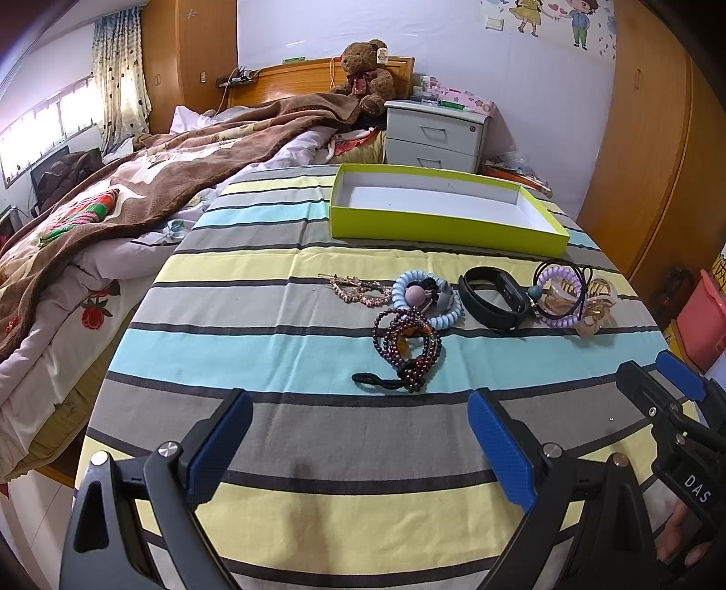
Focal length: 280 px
Question: Tell me how far into the scene the grey nightstand at <436, 134> sits, measured from the camera.
(A) 22.5 centimetres
(B) 45.0 centimetres
(C) 11.3 centimetres
(D) 89.8 centimetres
Answer: D

Question: I need to know if the striped tablecloth at <282, 459> is closer than 7 centimetres to the camera.
(A) No
(B) Yes
Answer: A

Question: Which is closer to the camera if you compare the brown blanket at <136, 191> and the surface at <368, 376>?
(A) the brown blanket at <136, 191>
(B) the surface at <368, 376>
Answer: B

Question: What's the range from the camera to the gold hair pin at <359, 291>?
(A) 37.2 centimetres
(B) 7.6 centimetres
(C) 12.9 centimetres
(D) 21.9 centimetres
Answer: D

Question: Under 30 centimetres from the camera, the surface at <168, 431>?
(A) Yes
(B) No
Answer: A

Question: What is the depth value of the surface at <506, 262>?
(A) 25.6 centimetres
(B) 14.3 centimetres
(C) 45.9 centimetres
(D) 82.3 centimetres
Answer: A

